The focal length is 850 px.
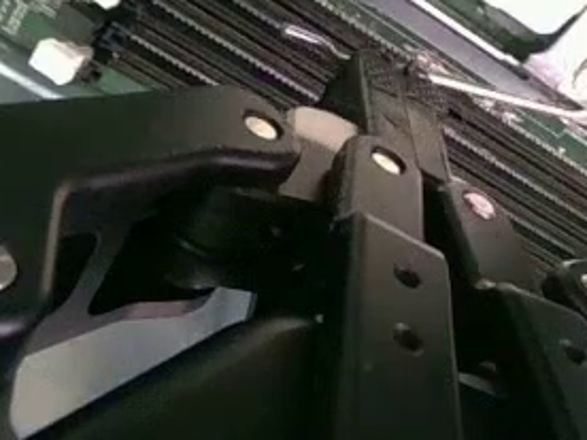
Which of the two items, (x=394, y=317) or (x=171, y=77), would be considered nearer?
(x=394, y=317)

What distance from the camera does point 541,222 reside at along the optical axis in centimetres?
20.1

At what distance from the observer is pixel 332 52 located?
0.573 ft

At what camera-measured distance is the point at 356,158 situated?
0.376 feet

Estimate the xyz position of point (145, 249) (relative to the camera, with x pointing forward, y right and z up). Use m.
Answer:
(0.107, -0.018, -0.004)

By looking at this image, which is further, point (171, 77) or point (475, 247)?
point (171, 77)

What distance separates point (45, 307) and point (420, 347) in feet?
0.115

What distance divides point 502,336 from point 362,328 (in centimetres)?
2.3

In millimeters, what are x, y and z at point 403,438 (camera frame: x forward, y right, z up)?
(71, 9, -18)

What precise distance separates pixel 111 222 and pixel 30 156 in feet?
0.040

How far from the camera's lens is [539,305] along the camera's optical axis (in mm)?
99

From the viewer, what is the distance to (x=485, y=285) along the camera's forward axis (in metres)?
0.103

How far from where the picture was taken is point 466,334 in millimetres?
104

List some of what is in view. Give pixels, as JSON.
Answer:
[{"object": "thin wire locking lever", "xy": [534, 103]}]

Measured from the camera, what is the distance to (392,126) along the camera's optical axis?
13.3 cm

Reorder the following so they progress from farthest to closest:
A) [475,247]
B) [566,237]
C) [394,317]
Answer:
1. [566,237]
2. [475,247]
3. [394,317]

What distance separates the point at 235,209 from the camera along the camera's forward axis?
0.106m

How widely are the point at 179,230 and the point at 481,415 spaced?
0.138ft
